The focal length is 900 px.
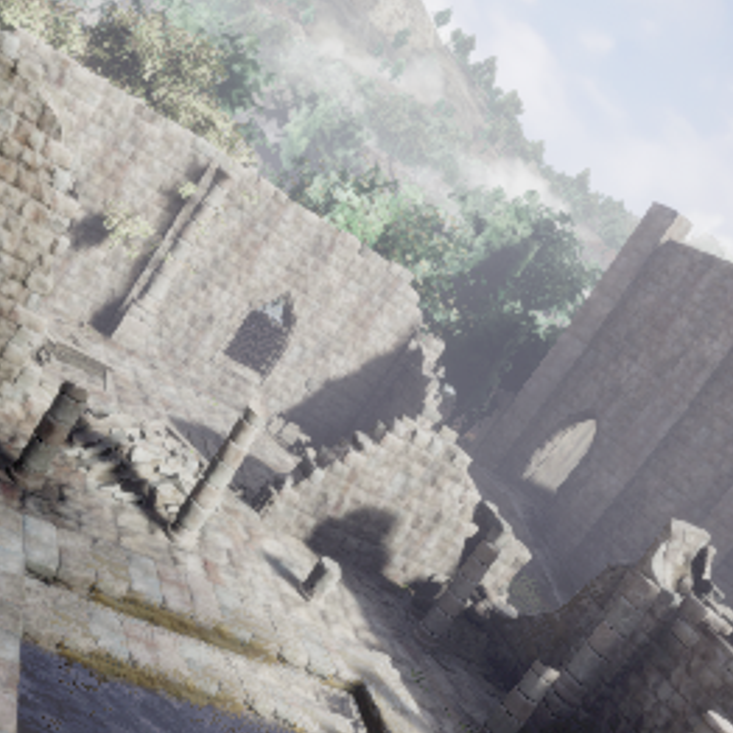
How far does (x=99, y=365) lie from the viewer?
24225 mm

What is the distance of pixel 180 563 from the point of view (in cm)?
1749

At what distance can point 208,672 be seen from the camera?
49.8ft

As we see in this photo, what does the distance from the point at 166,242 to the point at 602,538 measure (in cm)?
1894

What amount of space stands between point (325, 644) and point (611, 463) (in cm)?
1903

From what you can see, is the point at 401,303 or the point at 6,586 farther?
the point at 401,303

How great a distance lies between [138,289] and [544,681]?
685 inches

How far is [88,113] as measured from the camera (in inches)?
1030

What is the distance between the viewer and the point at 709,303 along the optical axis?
3390 cm

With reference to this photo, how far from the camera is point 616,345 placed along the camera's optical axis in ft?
118

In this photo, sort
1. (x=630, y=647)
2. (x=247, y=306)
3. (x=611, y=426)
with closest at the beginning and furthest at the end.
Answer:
(x=630, y=647)
(x=247, y=306)
(x=611, y=426)

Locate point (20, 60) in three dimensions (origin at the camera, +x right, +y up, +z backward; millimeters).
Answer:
(-6526, 5717, -16525)

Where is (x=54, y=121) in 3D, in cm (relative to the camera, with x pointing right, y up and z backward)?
(-613, 474, -1718)

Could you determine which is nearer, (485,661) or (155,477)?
(155,477)

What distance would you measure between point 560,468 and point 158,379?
17510 millimetres

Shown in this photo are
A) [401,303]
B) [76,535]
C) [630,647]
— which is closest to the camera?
[76,535]

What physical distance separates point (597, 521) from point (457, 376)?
9.99 m

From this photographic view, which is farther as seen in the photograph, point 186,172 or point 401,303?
point 401,303

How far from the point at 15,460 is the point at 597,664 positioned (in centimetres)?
1317

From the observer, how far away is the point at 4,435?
17975 millimetres

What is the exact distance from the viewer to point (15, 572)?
1332 centimetres

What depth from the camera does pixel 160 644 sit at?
1508 centimetres

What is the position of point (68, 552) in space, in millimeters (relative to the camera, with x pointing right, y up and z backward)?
(-5109, -3187, -14757)
